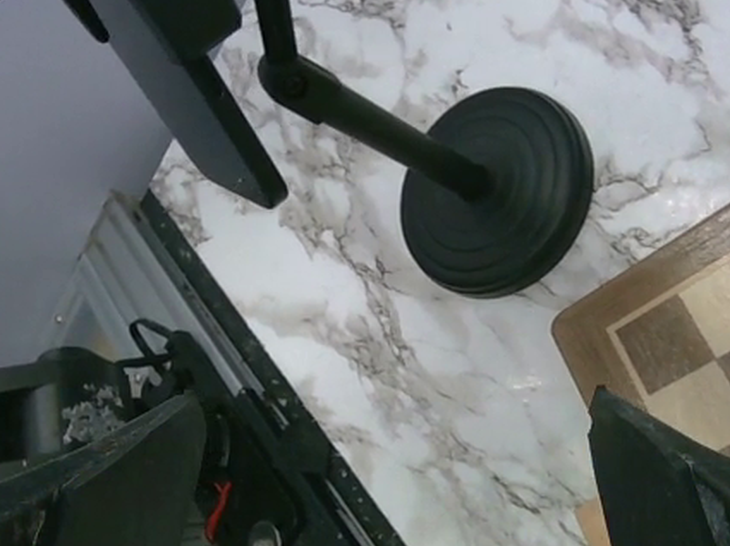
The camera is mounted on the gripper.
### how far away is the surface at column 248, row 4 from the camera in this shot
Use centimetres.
approximately 57 cm

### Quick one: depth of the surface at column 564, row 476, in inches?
approximately 12 in

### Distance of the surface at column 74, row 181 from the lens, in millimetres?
approximately 633 mm

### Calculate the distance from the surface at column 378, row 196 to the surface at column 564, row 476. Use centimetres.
approximately 20 cm

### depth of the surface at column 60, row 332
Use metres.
approximately 0.68 m

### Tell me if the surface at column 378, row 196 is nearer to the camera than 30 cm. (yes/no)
no

